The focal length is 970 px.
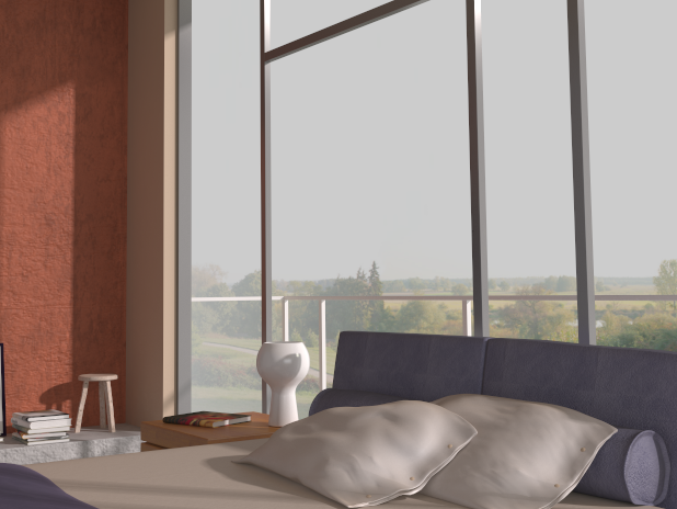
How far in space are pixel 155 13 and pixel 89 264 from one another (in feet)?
5.50

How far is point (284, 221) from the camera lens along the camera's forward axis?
23028mm

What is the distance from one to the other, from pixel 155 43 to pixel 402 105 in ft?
56.1

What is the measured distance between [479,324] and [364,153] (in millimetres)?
19306

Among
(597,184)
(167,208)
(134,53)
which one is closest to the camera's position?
(167,208)

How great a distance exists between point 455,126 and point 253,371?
293 inches

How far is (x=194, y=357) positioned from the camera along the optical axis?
23095 millimetres

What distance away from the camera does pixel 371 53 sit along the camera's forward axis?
75.5 feet

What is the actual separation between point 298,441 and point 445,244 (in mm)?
19989

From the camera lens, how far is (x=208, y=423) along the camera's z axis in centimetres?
402

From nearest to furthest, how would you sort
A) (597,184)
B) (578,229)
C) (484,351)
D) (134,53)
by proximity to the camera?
1. (484,351)
2. (578,229)
3. (134,53)
4. (597,184)

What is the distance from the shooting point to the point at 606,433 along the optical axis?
2.55 metres

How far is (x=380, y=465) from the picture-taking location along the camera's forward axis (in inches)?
104

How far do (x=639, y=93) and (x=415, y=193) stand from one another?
18.6ft

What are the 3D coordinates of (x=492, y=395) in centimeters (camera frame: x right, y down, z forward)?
(49, 45, 313)

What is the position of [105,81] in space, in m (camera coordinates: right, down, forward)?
(-1.55, -1.15, 6.41)

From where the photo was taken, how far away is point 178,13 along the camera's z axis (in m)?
6.08

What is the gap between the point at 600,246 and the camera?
883 inches

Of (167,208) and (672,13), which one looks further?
(672,13)

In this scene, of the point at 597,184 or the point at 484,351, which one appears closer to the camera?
the point at 484,351

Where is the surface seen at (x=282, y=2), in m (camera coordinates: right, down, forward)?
(-1.36, -6.09, 23.22)

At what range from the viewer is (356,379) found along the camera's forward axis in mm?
3732

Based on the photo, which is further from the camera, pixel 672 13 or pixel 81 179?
pixel 672 13
